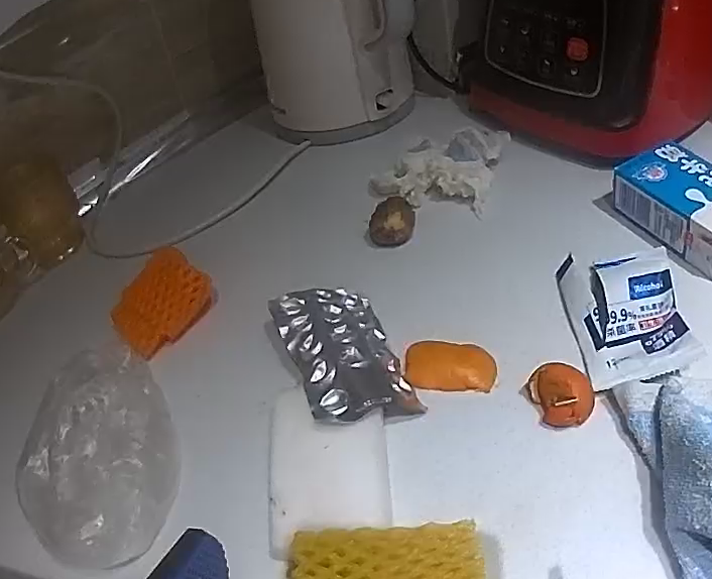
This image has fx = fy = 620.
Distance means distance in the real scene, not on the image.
The Euclidean distance from the spot at pixel <522, 486> to the spot at pixel <655, 281> measures 7 inches.
The z-distance from the camera to the spot at pixel <417, 360> is 14 inches.
The spot at pixel <696, 470> sits 9 inches from the camera.
From the lens, the spot at pixel <522, 486> is about 12 inches away.
Measured point to point, the spot at pixel <696, 470> and the spot at pixel <417, 360> are 7 inches apart.
Along the camera's viewing axis, the spot at pixel <655, 281> is 15 inches out.
